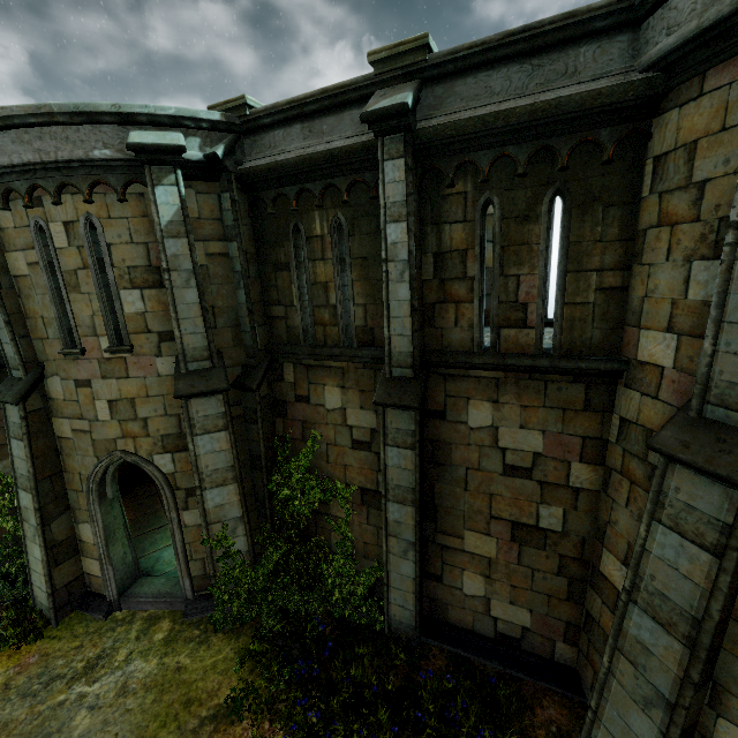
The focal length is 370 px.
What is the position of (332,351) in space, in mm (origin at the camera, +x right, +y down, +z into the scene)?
(-740, -364, 7516)

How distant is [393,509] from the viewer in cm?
714

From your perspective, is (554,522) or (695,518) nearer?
(695,518)

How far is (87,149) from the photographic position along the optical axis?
20.9 feet

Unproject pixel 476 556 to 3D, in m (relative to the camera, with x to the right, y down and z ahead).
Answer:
(2.08, 3.62, 7.12)

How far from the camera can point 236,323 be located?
8.05 m

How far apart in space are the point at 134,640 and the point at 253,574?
3036 millimetres

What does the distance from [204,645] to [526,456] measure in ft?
25.4

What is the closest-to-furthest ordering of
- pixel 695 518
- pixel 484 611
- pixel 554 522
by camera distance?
pixel 695 518 → pixel 554 522 → pixel 484 611

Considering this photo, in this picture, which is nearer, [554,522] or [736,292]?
[736,292]

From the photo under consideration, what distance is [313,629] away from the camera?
734cm

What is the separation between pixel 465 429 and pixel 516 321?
83.9 inches

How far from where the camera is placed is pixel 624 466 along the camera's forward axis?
5.50 meters

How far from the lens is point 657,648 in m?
4.40

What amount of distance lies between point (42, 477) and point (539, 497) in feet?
33.7

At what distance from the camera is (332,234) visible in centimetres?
702

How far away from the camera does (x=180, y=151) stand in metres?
6.41

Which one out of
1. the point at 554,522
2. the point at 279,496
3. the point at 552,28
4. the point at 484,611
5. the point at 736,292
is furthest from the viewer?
the point at 279,496

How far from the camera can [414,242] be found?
6.07 m

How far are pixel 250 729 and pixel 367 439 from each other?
17.2 ft

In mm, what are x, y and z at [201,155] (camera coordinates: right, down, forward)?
(-3114, -3970, 6848)

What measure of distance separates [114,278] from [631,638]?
1005 cm

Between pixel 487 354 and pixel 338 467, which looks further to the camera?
pixel 338 467
